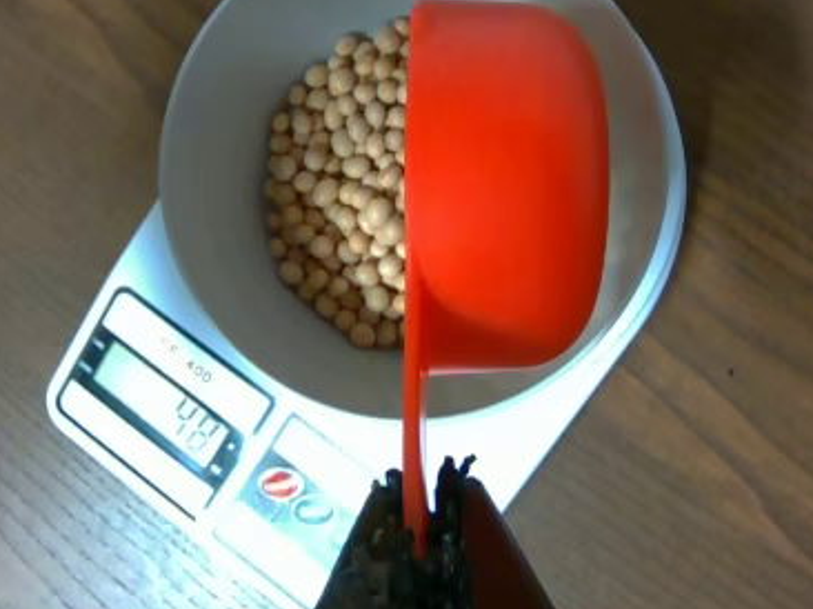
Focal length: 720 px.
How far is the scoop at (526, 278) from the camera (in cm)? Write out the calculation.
Actual size: about 2.7 cm
Edge pixels: (406, 277), (599, 279)
Apparent size = sqrt((599 - 406)^2 + (279 - 277)^2) = 193 px
Depth = focal length * actual size / apparent size = 720 * 2.7 / 193 = 10.1 cm
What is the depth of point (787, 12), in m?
0.23
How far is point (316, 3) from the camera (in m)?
0.19
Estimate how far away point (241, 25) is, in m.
0.18
